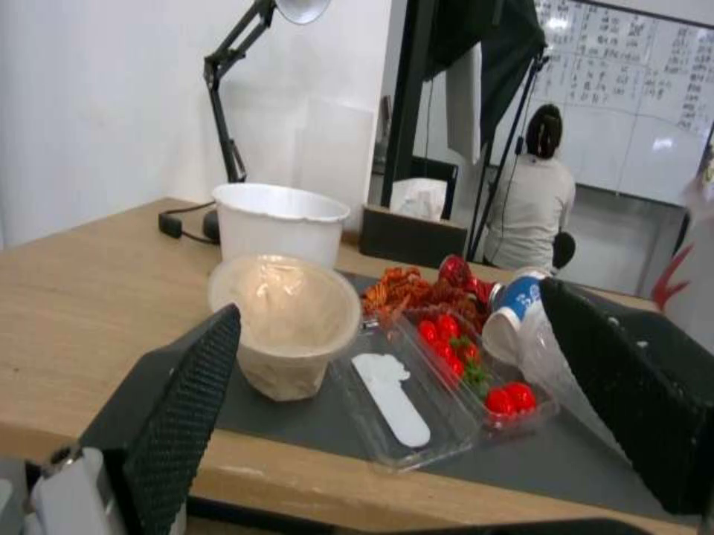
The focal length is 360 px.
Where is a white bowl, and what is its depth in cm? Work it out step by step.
Location: (264, 218)
Edge pixels: (218, 220), (341, 228)
Apparent size = √((341 - 218)² + (228 - 220)²) = 123 px
Physical size ≈ 18.2 cm
Distance from the camera = focal length × physical size / apparent size = 360 × 18.2 / 123 = 53.3 cm
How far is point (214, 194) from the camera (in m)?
0.555
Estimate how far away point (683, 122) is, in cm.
246.0
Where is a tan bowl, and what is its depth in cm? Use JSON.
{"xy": [301, 313], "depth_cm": 41.5}
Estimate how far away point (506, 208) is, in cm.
207.1
